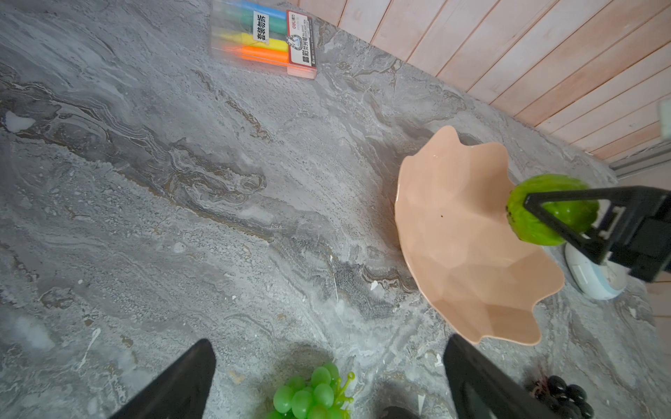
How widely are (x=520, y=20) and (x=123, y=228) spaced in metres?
0.599

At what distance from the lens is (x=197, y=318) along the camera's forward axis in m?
0.223

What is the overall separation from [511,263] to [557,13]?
364 mm

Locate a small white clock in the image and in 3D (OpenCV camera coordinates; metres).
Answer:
(595, 276), at (0.434, 0.092, 0.382)

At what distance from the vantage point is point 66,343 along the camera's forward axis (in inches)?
7.49

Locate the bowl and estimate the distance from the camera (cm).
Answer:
[457,236], 34.3 cm

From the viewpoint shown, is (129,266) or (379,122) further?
(379,122)

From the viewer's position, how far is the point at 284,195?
0.925ft

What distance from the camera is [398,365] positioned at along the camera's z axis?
0.893ft

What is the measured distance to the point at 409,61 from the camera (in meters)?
0.450

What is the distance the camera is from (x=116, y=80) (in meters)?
0.257

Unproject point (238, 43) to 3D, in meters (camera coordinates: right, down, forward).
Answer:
(-0.116, -0.207, 0.302)

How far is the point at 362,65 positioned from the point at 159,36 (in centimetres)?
27.9

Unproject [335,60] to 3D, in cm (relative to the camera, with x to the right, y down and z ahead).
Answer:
(1.1, -22.7, 36.7)

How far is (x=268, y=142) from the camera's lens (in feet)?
0.964

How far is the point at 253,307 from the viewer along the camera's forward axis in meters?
0.241

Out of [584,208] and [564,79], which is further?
[564,79]

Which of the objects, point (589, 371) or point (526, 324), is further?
point (589, 371)

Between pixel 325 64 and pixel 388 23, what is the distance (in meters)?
0.145
